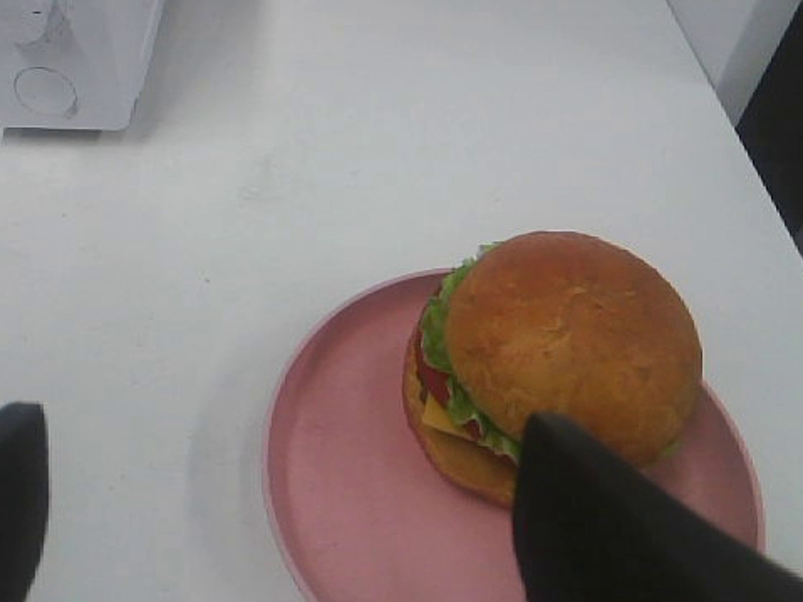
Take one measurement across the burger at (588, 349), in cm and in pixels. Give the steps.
Actual size ≈ 12.2 cm
Edge pixels: (405, 402), (692, 320)
Apparent size = sqrt((692 - 405)^2 + (402 - 320)^2) = 298 px
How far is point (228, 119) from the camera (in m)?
0.56
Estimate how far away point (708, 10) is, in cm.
60.1
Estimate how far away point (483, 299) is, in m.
0.33
